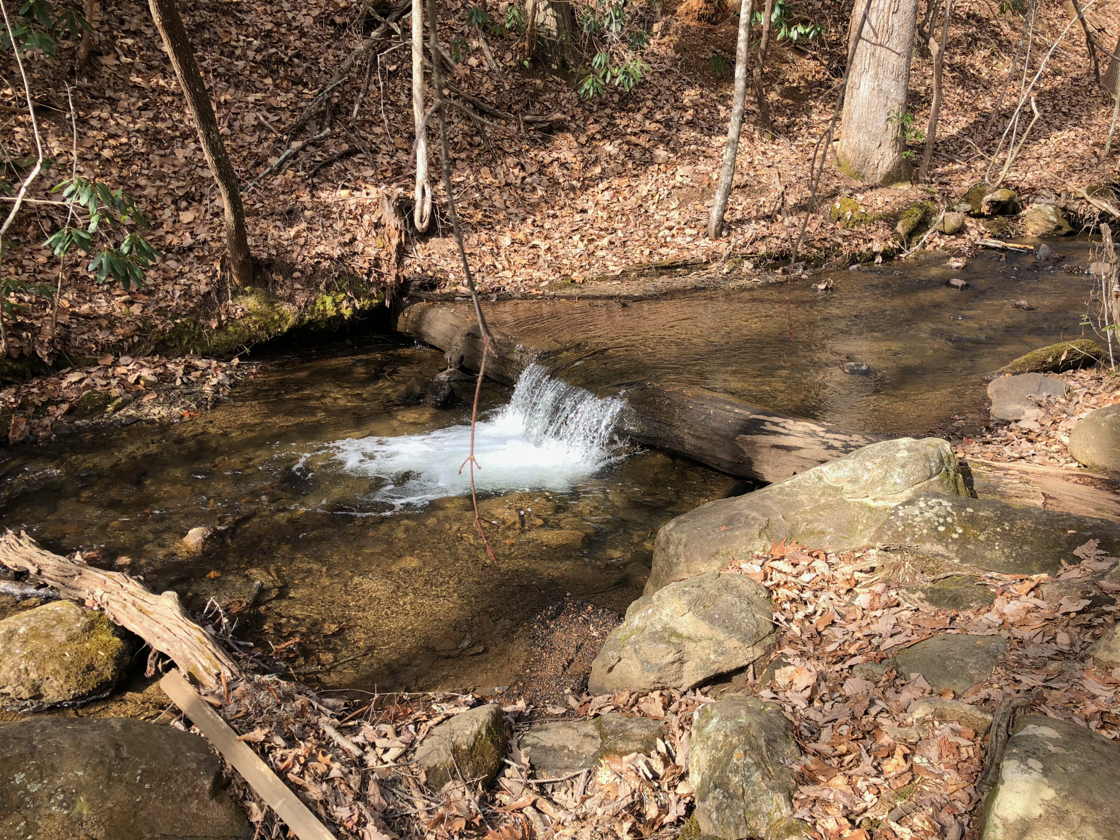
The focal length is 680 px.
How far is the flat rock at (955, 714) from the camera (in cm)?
254.9
